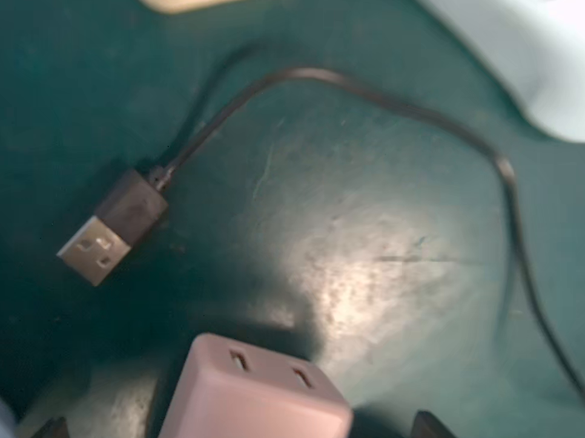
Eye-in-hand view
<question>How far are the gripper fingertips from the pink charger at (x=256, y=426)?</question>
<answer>approximately 0.006 m</answer>
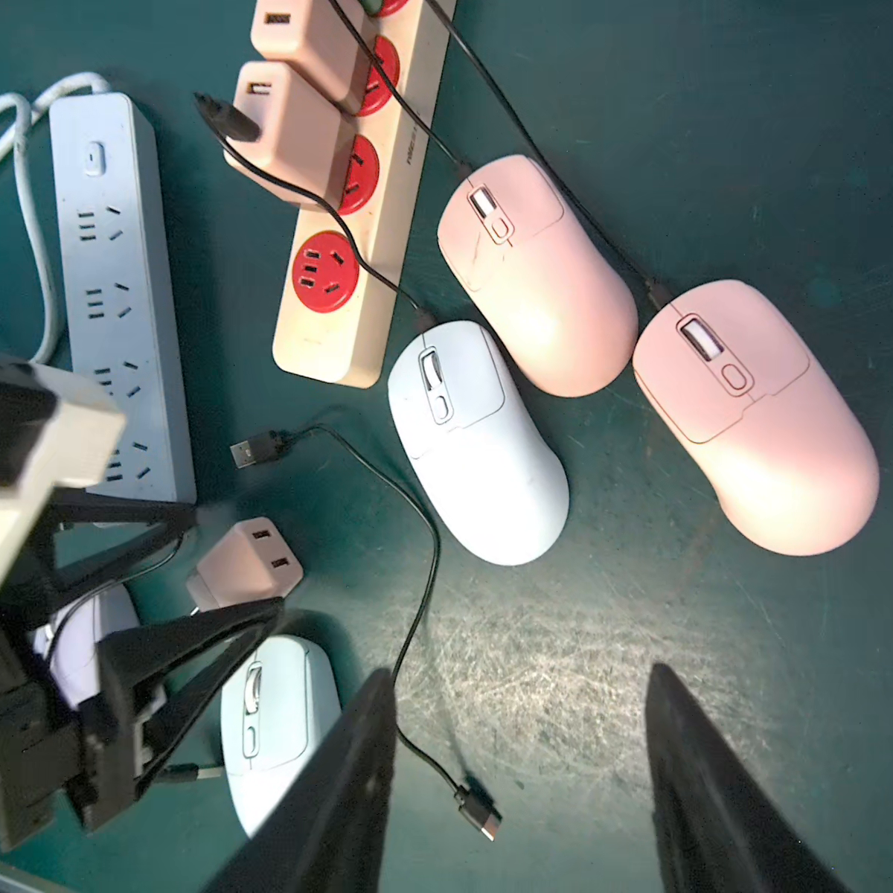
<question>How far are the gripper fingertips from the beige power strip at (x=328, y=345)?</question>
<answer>approximately 0.201 m</answer>
